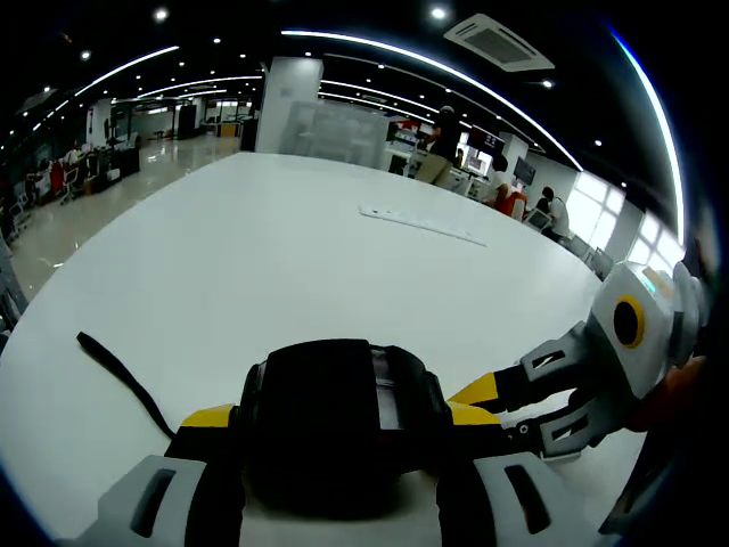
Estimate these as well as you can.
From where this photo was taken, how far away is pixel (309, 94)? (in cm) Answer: 358 cm
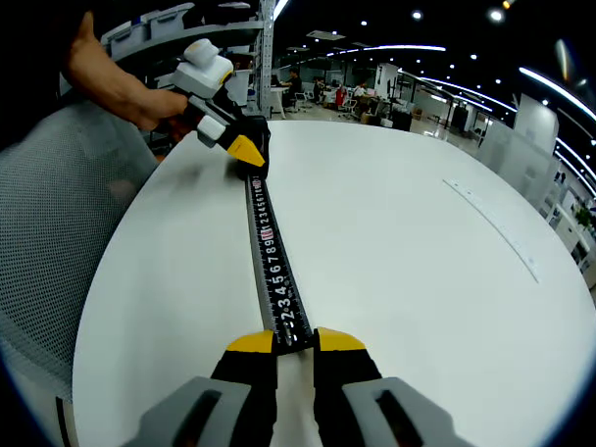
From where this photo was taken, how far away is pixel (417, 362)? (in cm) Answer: 11 cm
